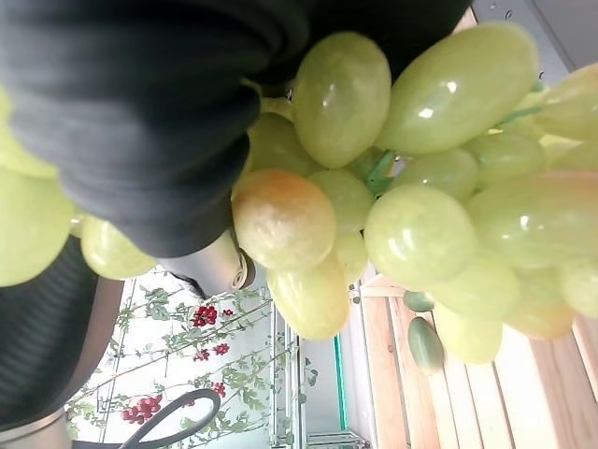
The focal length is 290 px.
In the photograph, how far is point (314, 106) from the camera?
76mm

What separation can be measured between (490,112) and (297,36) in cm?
5.2

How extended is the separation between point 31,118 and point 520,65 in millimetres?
102

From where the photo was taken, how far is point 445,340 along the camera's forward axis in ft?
0.374

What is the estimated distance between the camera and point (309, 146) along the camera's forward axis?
85 mm

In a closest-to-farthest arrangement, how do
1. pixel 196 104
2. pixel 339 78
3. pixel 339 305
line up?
pixel 196 104
pixel 339 78
pixel 339 305

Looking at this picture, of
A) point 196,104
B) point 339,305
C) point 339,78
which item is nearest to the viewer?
point 196,104

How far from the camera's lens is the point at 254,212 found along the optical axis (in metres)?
0.077

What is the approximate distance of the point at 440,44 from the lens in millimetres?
74

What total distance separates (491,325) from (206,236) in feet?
0.329

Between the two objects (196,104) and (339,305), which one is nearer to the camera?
(196,104)

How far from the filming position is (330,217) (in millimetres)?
78

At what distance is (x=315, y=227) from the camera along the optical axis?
0.076 metres

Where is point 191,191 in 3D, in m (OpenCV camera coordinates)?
(-0.018, -0.009, 0.058)

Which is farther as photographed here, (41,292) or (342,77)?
(41,292)

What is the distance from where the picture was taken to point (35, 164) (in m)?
0.071

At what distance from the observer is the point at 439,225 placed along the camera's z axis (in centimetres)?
7.6

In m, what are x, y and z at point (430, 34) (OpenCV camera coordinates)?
(0.038, -0.053, 0.076)

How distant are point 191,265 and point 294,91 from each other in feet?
0.178

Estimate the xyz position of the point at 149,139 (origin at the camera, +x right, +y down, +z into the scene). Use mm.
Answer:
(-22, -16, 48)

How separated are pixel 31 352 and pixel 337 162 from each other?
135 millimetres

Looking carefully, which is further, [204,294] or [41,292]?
[41,292]

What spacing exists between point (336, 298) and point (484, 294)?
1.67 inches
